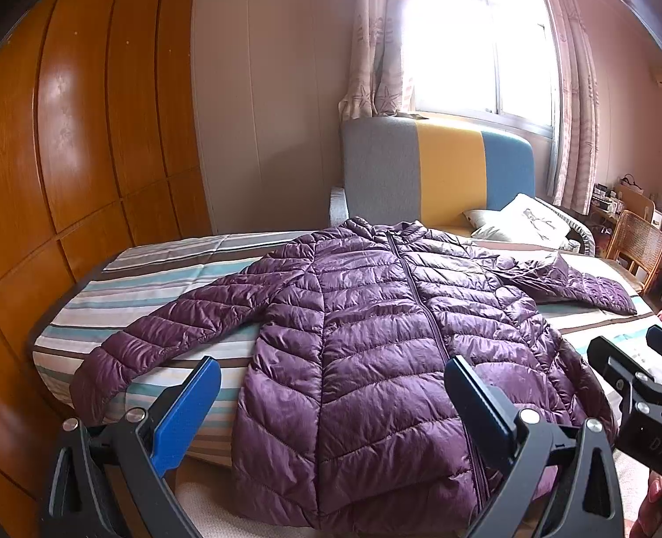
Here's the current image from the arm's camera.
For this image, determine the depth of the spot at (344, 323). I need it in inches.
About 12.8 inches.
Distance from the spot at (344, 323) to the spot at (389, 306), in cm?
About 6.4 centimeters.
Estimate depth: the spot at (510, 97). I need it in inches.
I'd estimate 47.4 inches.
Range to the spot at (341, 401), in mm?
229 millimeters.
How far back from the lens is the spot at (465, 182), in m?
I'd estimate 1.184 meters.
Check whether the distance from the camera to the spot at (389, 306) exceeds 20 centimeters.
yes
